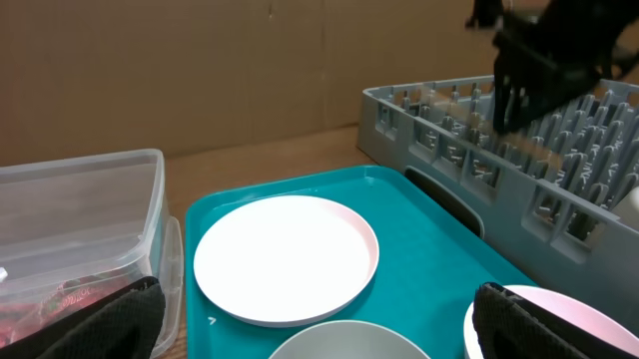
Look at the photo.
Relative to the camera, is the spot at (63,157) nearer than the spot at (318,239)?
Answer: No.
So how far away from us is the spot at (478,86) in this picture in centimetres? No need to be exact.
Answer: 66cm.
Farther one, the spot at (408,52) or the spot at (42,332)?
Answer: The spot at (408,52).
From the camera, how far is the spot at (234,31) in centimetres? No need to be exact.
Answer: 53cm.
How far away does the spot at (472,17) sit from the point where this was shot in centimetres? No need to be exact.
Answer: 33cm.
